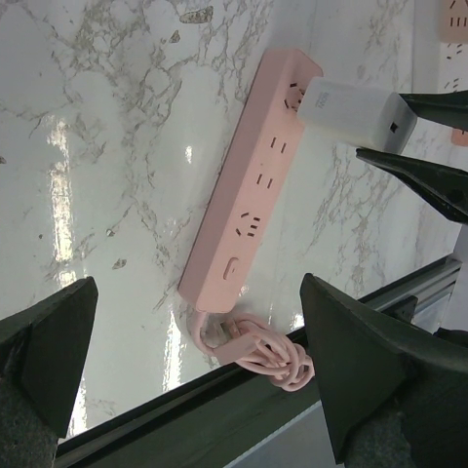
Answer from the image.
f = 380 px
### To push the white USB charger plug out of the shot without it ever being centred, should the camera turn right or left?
left

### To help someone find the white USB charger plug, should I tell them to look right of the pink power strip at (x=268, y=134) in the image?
yes

